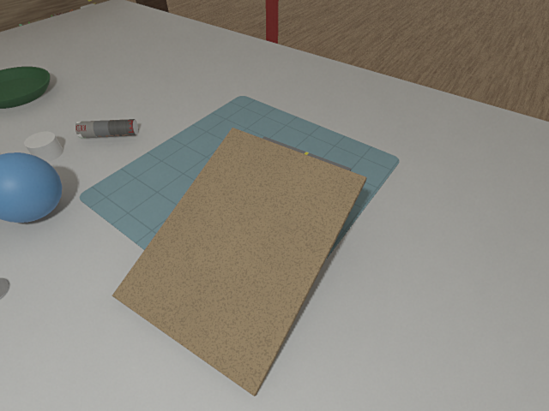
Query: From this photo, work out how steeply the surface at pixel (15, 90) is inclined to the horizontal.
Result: 0°
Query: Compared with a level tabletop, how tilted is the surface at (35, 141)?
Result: 0°
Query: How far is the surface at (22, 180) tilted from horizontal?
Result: 49°
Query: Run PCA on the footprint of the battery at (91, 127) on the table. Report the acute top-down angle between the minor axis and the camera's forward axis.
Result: 5°
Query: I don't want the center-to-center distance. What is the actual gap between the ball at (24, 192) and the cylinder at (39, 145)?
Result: 5.1 cm
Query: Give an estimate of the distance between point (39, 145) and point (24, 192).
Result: 11.8 cm
